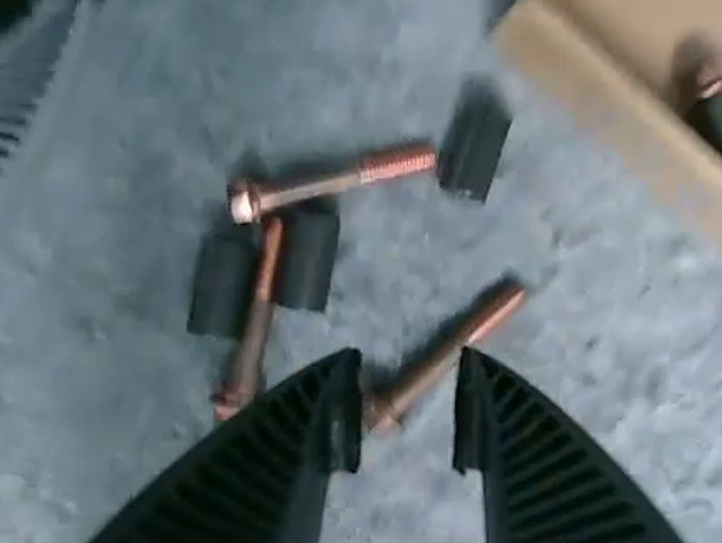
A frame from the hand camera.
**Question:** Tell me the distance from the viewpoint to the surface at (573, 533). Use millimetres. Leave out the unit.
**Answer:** 88

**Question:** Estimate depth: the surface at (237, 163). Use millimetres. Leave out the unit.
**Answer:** 272

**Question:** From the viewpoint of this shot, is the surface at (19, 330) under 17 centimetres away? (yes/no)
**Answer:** no

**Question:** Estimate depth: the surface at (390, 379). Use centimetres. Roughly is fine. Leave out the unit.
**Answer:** 28

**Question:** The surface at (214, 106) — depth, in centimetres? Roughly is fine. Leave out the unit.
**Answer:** 27

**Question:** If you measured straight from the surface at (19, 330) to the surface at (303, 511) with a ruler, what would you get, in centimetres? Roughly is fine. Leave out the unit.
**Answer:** 21

